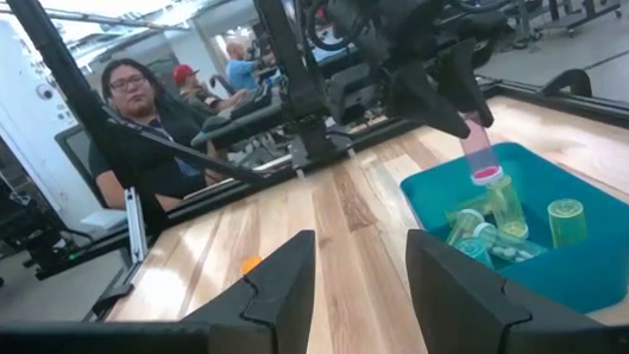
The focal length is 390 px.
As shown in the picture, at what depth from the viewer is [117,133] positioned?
2.459ft

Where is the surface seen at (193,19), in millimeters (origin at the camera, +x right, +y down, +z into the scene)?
(-1205, -1568, 3873)

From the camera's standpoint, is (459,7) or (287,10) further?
(287,10)

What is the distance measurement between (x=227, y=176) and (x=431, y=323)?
716 millimetres

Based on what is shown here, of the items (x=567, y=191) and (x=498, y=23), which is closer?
(x=567, y=191)

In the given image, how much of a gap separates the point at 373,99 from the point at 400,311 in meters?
0.19

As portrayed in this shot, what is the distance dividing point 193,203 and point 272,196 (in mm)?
196

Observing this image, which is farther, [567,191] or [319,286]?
[319,286]

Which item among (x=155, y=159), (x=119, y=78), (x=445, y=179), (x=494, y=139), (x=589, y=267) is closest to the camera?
(x=589, y=267)

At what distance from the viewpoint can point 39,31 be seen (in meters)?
0.68

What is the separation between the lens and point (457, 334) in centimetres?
7.4

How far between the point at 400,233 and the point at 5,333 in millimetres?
431

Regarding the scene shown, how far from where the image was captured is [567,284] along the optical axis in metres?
0.25

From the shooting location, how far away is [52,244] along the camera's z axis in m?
0.81

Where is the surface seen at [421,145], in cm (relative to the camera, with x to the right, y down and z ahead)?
(18.3, -5.4, 65.7)

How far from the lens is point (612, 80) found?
249.5 centimetres

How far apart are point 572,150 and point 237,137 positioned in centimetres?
102.3

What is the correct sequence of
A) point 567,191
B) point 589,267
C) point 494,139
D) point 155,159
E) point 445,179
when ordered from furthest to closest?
1. point 155,159
2. point 494,139
3. point 445,179
4. point 567,191
5. point 589,267

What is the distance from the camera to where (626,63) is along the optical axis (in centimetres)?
264.1

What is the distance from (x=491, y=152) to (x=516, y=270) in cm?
11.6

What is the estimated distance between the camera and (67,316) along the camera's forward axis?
0.61m

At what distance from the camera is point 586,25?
364.7 cm

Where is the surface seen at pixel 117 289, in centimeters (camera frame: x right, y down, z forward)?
(-30.1, 17.2, 59.5)
